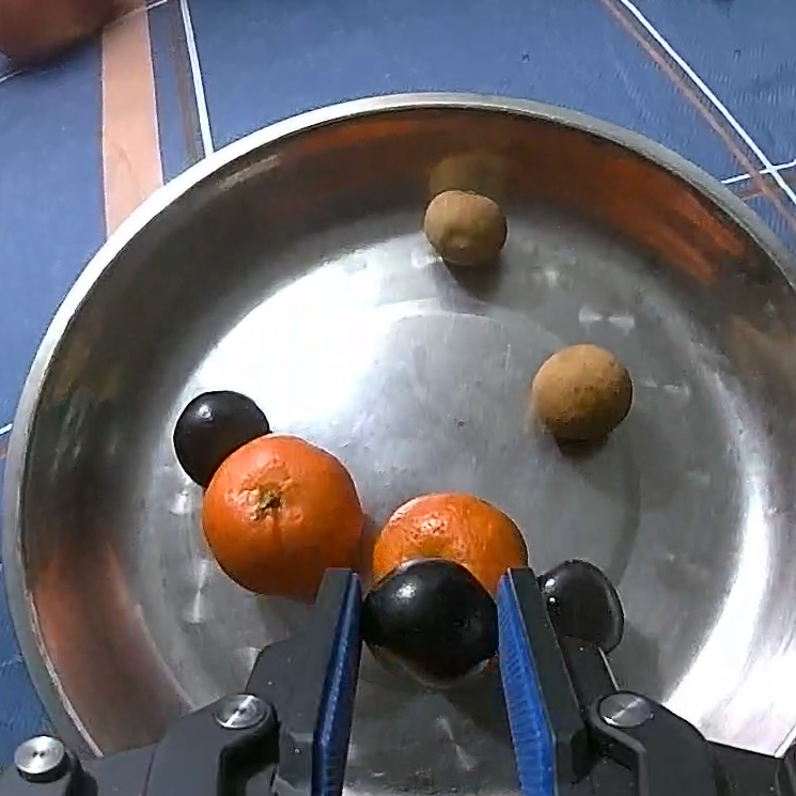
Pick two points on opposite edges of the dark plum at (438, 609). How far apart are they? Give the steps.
Physical span ≈ 2.1 cm
Edge pixels: (407, 667), (463, 565)
Apparent span = sqrt((463 - 407)^2 + (667 - 565)^2) = 116 px
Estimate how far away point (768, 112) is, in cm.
22.4
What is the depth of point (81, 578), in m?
0.157
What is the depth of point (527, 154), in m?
0.191
